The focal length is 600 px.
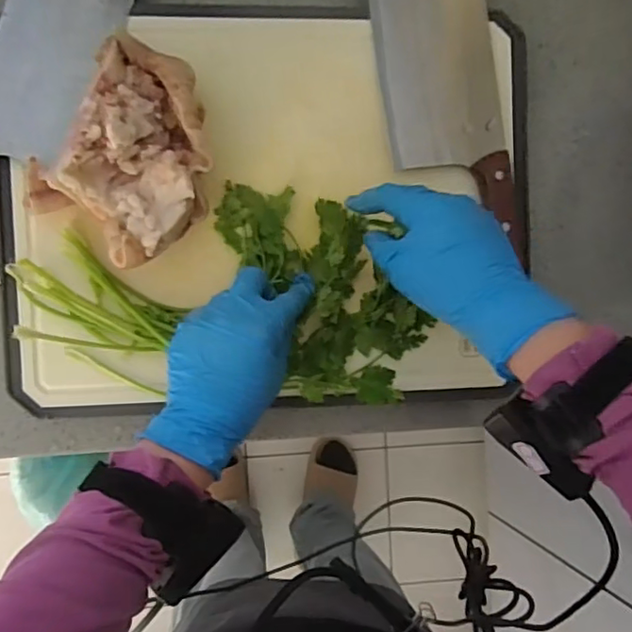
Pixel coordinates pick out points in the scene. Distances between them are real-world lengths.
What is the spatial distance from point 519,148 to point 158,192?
0.960ft

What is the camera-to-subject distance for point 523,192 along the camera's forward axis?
50.7 centimetres

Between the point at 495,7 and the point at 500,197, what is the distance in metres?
0.164

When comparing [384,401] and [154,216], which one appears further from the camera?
[384,401]

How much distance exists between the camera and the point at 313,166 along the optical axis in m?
0.486

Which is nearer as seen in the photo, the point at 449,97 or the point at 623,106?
the point at 449,97

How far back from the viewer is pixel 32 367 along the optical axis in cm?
44.7

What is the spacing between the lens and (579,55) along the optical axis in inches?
21.33

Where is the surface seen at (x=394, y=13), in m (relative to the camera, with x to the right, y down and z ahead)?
(0.060, -0.232, 0.491)

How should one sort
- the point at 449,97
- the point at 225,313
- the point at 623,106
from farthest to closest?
the point at 623,106 → the point at 449,97 → the point at 225,313

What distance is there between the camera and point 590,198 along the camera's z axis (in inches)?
21.09

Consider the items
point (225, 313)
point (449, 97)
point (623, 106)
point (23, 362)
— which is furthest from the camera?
point (623, 106)

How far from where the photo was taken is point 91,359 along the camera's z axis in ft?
1.467

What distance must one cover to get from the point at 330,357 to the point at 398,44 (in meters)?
0.251

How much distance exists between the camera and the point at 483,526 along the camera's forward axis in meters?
1.183

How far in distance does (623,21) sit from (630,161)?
12.0cm

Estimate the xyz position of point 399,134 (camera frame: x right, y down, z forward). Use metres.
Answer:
(0.064, -0.139, 0.484)

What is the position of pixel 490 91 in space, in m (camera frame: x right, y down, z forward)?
(0.138, -0.177, 0.502)

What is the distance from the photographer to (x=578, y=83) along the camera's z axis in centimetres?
54.1

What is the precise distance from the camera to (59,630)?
0.267m

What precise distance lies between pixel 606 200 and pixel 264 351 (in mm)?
342

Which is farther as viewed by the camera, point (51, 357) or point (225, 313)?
point (51, 357)

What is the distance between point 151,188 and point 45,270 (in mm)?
108
